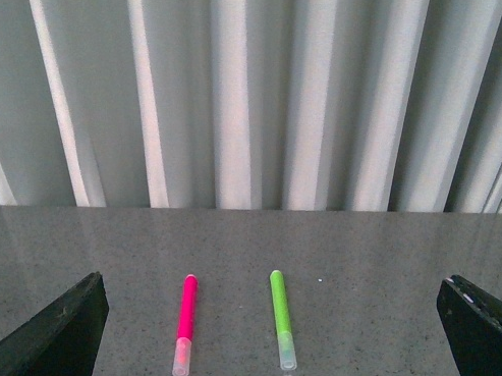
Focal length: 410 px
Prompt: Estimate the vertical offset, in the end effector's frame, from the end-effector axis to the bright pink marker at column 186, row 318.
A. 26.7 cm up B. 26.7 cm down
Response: B

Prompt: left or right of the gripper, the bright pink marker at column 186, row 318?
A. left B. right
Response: A

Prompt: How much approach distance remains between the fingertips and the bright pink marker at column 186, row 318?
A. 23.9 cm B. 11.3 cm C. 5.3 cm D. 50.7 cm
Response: A

